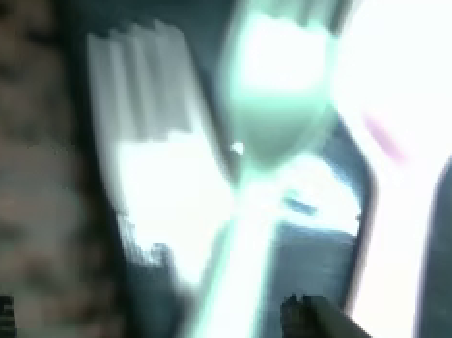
In camera terms, the target is the white fork at (161, 161): what left/right, up/down and forward/back move should the white spoon at (422, 39) make to get there? Answer in cm. Use signs: + is right and down and forward. (-5.5, 2.8, 2.9)
Quick one: the white fork at (161, 161) narrower than 2 cm? Return a boolean. False
